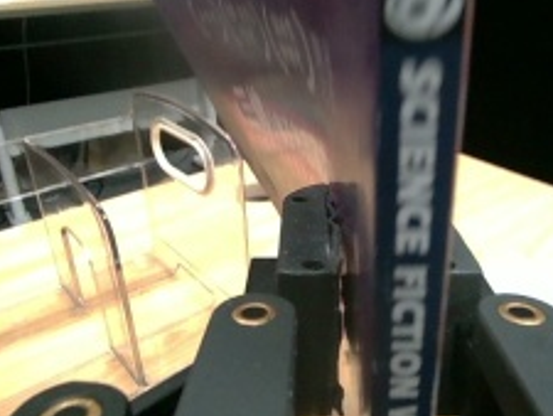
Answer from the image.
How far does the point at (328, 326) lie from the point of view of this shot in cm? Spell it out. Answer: Eight centimetres.
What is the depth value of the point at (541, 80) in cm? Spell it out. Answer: One hundred thirty-four centimetres.
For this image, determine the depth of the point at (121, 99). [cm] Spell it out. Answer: One hundred ninety-five centimetres.
